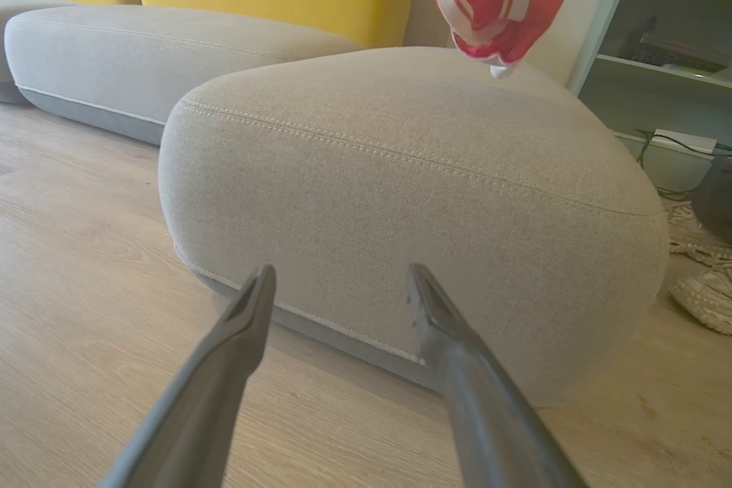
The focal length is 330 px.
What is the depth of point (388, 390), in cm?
47.5
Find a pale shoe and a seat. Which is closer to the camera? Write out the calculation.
Pale shoe: pixel (712, 305), depth ≈ 64.2 cm
Seat: pixel (393, 169), depth ≈ 29.8 cm
Compare the depths: 29.8 < 64.2
Answer: seat
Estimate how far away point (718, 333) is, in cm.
64.6
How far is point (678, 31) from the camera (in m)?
1.120
